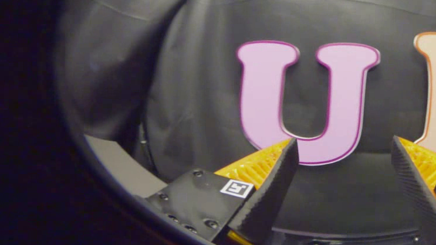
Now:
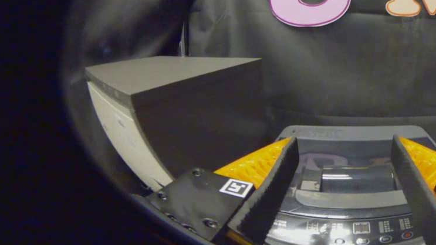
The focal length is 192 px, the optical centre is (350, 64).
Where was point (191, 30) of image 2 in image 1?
[149, 122]
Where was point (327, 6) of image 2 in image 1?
[324, 142]
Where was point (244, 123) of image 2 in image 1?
out of view
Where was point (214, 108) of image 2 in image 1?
out of view
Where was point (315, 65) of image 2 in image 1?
[306, 208]
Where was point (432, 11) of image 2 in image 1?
out of view
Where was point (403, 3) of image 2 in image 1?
out of view
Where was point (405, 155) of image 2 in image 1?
on the gripper
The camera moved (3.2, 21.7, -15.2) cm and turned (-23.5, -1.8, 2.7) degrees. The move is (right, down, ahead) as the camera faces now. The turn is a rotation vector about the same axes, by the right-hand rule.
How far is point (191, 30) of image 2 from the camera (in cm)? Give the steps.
Same point in image 1: (149, 122)
Lens distortion: too large to triangulate
Depth ≈ 48.8 cm
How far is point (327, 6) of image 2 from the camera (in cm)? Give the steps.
Same point in image 1: (324, 142)
Lens distortion: too large to triangulate
Depth ≈ 52.9 cm
